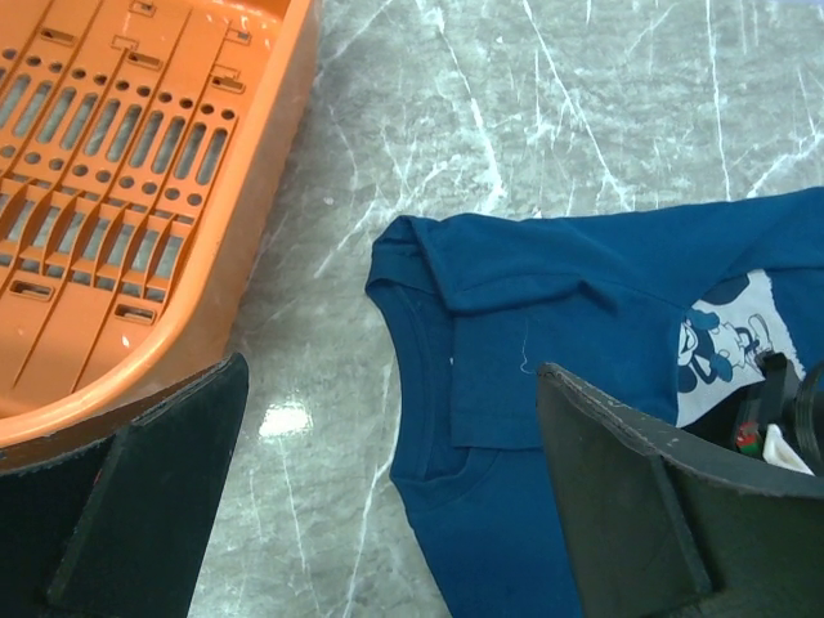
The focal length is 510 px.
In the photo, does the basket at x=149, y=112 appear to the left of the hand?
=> yep
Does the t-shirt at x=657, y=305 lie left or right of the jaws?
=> right
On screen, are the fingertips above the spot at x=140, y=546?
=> yep
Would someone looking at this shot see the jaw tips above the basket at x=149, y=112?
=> nope
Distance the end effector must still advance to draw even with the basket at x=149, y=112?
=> 27.2 centimeters
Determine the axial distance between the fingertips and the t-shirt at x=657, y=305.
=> 18.9 centimeters
